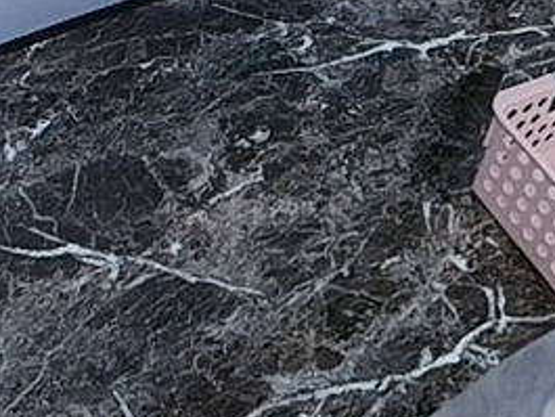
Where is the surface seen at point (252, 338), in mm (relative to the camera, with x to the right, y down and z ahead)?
(-15, 75, 417)

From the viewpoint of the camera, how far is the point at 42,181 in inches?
18.47

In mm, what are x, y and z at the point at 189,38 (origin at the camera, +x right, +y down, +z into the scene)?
(-72, -133, 560)

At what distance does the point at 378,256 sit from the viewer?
1.498ft

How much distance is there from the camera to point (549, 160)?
1.691 feet

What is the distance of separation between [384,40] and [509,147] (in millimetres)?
192

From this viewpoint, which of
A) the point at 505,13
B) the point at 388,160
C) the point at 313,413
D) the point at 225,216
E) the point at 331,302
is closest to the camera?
the point at 313,413

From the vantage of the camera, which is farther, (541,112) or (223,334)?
(541,112)

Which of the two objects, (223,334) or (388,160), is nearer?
(223,334)

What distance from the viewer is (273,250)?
0.453 metres

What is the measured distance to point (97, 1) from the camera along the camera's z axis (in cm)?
59.3

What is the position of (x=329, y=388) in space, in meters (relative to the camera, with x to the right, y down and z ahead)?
(0.028, 0.103, 0.402)

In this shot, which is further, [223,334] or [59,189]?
[59,189]

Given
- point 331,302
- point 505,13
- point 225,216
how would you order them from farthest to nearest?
point 505,13
point 225,216
point 331,302

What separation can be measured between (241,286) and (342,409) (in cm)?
9.7

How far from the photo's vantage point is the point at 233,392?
396 mm

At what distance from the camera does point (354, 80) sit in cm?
55.1

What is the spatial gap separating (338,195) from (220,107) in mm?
111

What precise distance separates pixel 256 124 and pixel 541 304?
0.234 m

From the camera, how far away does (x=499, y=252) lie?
1.535 feet

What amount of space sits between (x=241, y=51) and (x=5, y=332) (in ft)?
0.920

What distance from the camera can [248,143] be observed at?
1.649ft

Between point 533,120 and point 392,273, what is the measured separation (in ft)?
0.478
